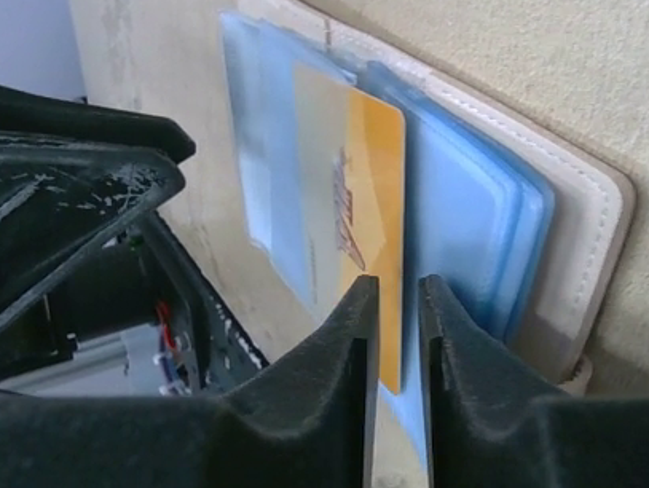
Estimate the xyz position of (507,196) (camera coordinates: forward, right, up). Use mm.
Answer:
(113, 34, 9)

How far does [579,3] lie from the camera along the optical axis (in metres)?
0.10

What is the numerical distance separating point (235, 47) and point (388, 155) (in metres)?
0.10

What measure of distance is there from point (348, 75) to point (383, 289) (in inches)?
2.22

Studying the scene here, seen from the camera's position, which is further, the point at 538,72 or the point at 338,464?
the point at 538,72

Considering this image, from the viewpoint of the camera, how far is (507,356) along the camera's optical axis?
9.2 centimetres

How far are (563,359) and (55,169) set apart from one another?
0.13m

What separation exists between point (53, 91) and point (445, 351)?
2.154 ft

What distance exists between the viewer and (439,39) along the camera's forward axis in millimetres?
140

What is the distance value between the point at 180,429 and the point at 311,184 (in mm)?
159

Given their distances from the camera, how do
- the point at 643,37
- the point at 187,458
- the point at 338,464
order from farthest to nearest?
the point at 643,37, the point at 338,464, the point at 187,458

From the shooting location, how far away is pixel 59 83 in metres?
0.66

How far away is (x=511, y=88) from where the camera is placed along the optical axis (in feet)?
0.40

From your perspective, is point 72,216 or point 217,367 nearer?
point 72,216

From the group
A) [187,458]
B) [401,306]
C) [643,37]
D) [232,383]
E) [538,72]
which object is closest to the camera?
[187,458]

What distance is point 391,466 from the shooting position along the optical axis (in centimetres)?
22.3

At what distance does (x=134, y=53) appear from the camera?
41.6cm

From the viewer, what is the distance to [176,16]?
315 mm

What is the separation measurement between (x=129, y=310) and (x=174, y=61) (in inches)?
7.69

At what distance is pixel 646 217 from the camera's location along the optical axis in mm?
102

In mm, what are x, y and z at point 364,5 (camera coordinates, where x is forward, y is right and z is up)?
(164, 11, 63)

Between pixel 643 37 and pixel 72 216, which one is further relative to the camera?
pixel 72 216

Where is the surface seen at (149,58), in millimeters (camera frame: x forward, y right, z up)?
(385, -104, 111)
